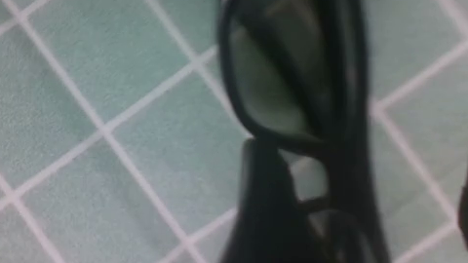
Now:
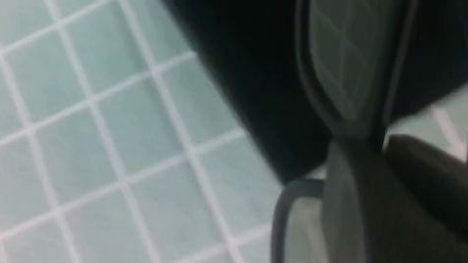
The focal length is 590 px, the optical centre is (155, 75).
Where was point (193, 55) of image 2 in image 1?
out of view
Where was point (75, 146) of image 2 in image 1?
out of view
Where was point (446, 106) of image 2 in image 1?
out of view
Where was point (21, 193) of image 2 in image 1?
out of view
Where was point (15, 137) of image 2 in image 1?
out of view
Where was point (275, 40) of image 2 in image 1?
out of view
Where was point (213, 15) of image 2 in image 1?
out of view
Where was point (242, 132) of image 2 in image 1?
out of view
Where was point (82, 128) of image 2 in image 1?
out of view
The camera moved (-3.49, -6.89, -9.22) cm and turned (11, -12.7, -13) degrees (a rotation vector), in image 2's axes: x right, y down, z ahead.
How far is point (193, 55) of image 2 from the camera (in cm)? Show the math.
Match in image 1: out of view, so can't triangulate
Estimated depth ~ 31.7 cm
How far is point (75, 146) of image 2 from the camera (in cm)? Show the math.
Match in image 1: out of view, so can't triangulate
Estimated depth ~ 32.0 cm
